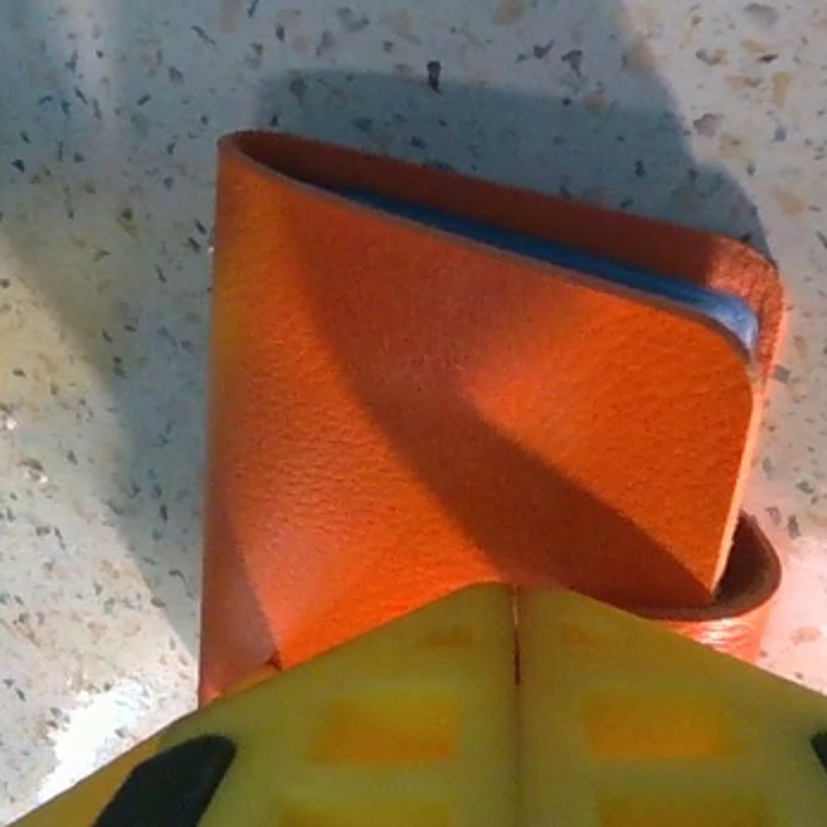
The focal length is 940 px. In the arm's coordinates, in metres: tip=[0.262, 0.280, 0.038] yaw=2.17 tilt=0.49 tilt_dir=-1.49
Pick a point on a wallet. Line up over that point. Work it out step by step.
Wallet: pixel (480, 380)
Where the gripper would land: (564, 577)
Error right in the picture: about -0.009 m
Error up in the picture: about 0.023 m
Picture right, in the arm's axes = (cos(yaw), sin(yaw)) = (cos(2.17), sin(2.17)) = (-0.564, 0.826)
Picture up, in the arm's axes = (-sin(yaw), cos(yaw)) = (-0.826, -0.564)
Move = error right * picture right + error up * picture up = -0.009 * (-0.564, 0.826) + 0.023 * (-0.826, -0.564) = (-0.014, -0.020) m
Target = tip + move = (0.262, 0.280) + (-0.014, -0.020) = (0.248, 0.260) m
Length of the move = sqrt((-0.014)^2 + (-0.020)^2) = 0.024 m
Already lined up (within 0.02 m)? 0.024 >= 0.02, so no
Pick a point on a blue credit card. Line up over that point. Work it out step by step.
Blue credit card: pixel (723, 308)
Where the gripper would land: (564, 577)
Error right in the picture: about 0.015 m
Error up in the picture: about 0.031 m
Picture right, in the arm's axes = (cos(yaw), sin(yaw)) = (cos(2.17), sin(2.17)) = (-0.564, 0.826)
Picture up, in the arm's axes = (-sin(yaw), cos(yaw)) = (-0.826, -0.564)
Move = error right * picture right + error up * picture up = 0.015 * (-0.564, 0.826) + 0.031 * (-0.826, -0.564) = (-0.034, -0.005) m
Target = tip + move = (0.262, 0.280) + (-0.034, -0.005) = (0.228, 0.275) m
Length of the move = sqrt((-0.034)^2 + (-0.005)^2) = 0.034 m
Already lined up (within 0.02 m)? 0.034 >= 0.02, so no
